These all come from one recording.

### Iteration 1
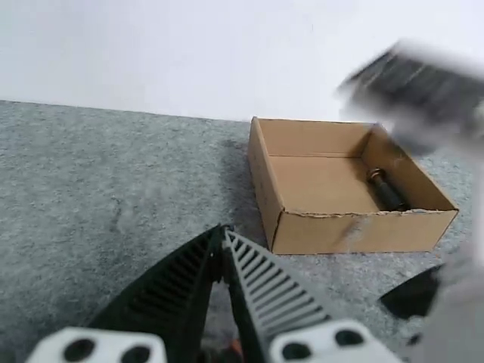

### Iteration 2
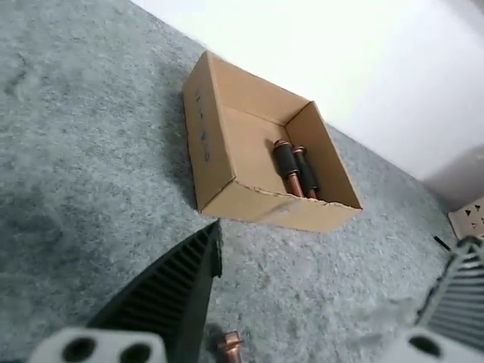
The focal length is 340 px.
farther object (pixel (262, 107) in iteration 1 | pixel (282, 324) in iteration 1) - Pixel (262, 107) in iteration 1
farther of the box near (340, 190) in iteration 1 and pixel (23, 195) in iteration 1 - The box near (340, 190) in iteration 1
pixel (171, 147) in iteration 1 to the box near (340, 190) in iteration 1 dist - 19.6 cm
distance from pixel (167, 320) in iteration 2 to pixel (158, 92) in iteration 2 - 27.4 cm
